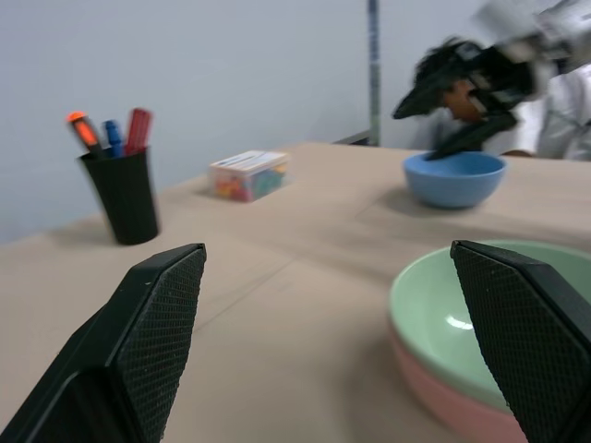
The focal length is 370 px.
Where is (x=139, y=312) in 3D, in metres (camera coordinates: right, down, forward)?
(-0.028, 0.016, 0.064)

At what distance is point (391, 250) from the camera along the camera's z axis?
1.314 ft

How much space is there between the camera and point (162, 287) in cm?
7.2

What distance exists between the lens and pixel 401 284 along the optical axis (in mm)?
252

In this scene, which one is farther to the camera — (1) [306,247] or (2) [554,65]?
(1) [306,247]

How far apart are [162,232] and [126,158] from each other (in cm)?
11.6

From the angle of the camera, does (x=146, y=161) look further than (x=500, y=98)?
Yes

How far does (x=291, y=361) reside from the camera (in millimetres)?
266

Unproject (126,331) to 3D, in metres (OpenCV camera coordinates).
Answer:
(-0.028, 0.018, 0.060)

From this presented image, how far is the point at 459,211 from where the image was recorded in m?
0.475

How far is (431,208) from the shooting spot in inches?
19.54

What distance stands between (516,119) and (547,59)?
50 mm

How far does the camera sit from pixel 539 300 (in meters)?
0.066

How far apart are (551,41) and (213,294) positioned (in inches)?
14.24

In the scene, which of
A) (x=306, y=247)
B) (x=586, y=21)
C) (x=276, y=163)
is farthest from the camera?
(x=276, y=163)

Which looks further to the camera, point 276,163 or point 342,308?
point 276,163

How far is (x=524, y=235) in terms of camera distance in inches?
15.33

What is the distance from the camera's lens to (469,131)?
0.338 metres

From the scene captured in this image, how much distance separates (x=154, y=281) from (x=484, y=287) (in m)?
0.074

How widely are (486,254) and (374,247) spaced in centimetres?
32.9

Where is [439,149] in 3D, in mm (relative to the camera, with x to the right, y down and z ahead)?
(151, -78, 380)

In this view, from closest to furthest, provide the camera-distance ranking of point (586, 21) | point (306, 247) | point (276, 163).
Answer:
point (586, 21)
point (306, 247)
point (276, 163)

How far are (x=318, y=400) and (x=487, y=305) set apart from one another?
17.9cm
